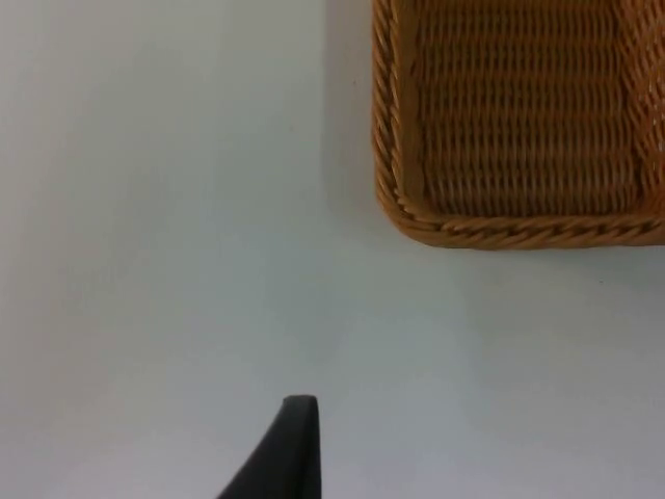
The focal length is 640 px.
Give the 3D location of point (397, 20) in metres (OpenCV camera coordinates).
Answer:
(0.033, -0.131, 0.349)

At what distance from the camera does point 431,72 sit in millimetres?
401

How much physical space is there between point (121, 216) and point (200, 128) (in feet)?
0.230

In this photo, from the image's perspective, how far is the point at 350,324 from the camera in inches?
13.99

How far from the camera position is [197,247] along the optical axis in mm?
361

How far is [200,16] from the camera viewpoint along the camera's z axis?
402 mm

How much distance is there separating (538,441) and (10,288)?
11.65 inches

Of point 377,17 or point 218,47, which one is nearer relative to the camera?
point 377,17

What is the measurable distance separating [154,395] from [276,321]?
7.5cm

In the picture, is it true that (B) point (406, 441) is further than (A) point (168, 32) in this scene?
No

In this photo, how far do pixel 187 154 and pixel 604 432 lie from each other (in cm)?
28.2

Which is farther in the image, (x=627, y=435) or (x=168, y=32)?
(x=168, y=32)

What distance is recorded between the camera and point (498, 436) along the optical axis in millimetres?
345

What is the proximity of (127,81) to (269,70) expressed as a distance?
8.5cm

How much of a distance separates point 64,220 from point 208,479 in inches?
6.40

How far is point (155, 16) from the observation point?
15.74 inches

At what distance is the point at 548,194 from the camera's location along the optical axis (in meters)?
0.376

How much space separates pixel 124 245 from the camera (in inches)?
14.08

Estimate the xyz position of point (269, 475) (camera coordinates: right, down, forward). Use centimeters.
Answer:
(-1.2, 3.9, 11.6)

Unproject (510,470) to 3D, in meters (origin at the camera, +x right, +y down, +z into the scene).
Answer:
(0.092, 0.111, 0.341)

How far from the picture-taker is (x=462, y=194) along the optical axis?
372 mm
